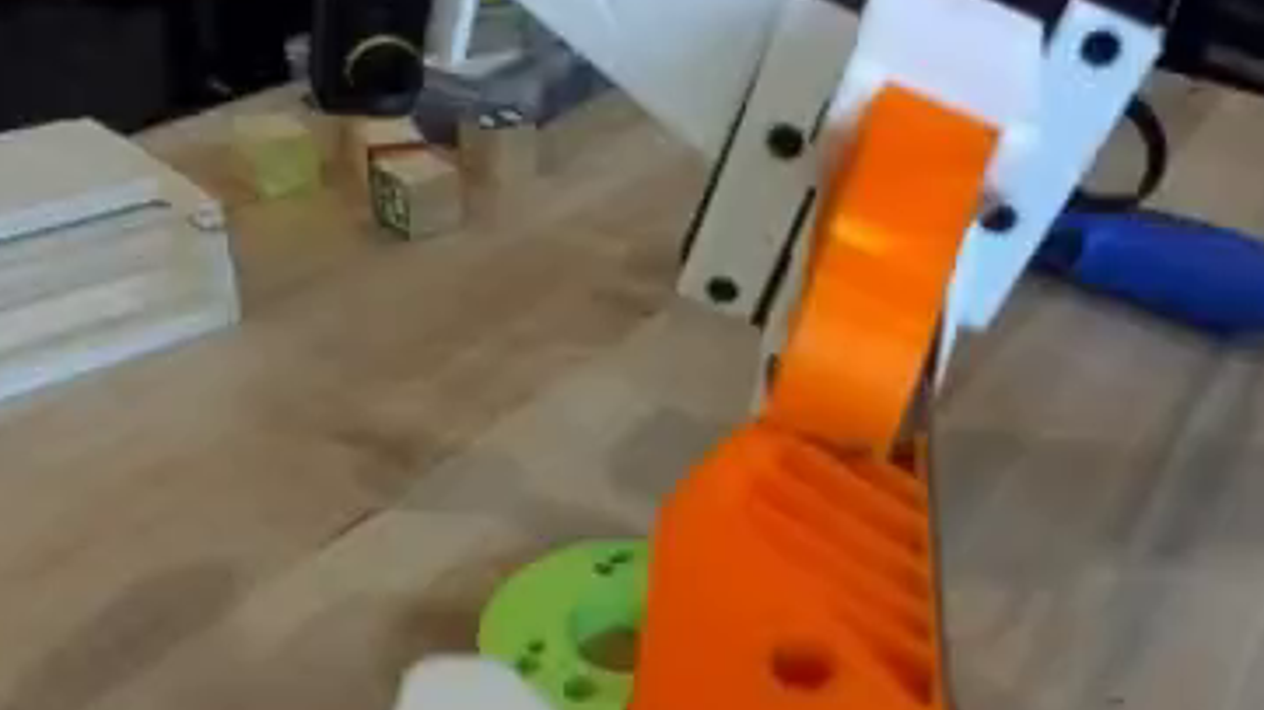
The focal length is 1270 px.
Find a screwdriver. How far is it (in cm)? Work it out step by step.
Position in the image: (1199, 271)
Endpoints: (1181, 319), (1212, 226)
Span in the image = sqrt((1212 - 1181)^2 + (319 - 226)^2) = 98 px
Actual span ≈ 4.5 cm
Depth = focal length * actual span / span in the image = 1270 * 4.5 / 98 = 58.3 cm
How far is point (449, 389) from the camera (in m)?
0.503
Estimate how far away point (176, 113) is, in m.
2.740
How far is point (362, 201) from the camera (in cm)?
62.8
